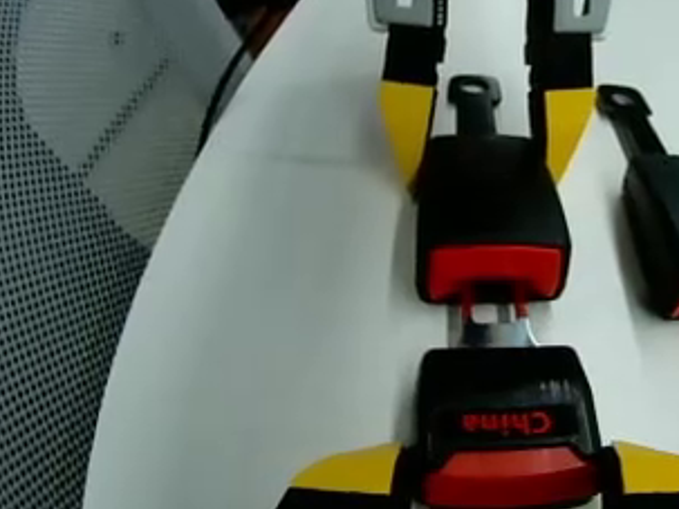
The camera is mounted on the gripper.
> which one closer to camera, the surface at x=538, y=151 or the surface at x=384, y=498?
Of the surface at x=538, y=151 and the surface at x=384, y=498, the shallower in depth is the surface at x=384, y=498.
> Please tell me the depth of the surface at x=211, y=258 as seen from the camera.
The distance between the lens and the surface at x=211, y=258 is 20.1 cm.
> What's the range from the camera to the surface at x=202, y=350?
From the viewpoint of this photo, the surface at x=202, y=350 is 17.4 cm away.
> Work out how much farther the surface at x=126, y=41 lies from the camera than the surface at x=637, y=229 does.
Behind the surface at x=637, y=229, at a greater camera distance, sits the surface at x=126, y=41, by 9.9 cm.
